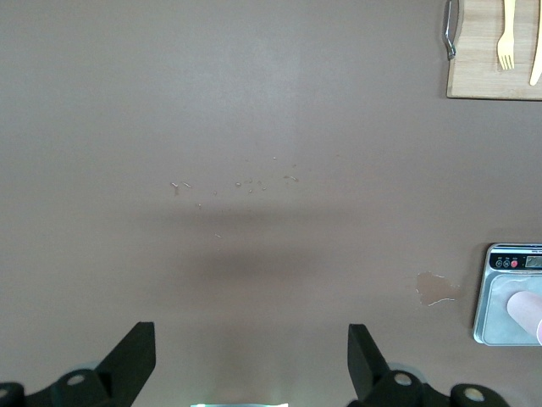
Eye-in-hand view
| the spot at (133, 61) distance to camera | 0.51 meters. |
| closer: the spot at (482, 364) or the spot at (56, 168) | The spot at (56, 168). |
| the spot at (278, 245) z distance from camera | 0.59 meters. |
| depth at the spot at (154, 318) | 0.60 meters. |
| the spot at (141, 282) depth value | 0.59 meters. |
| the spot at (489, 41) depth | 0.53 meters. |
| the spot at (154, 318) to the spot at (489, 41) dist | 0.75 meters. |
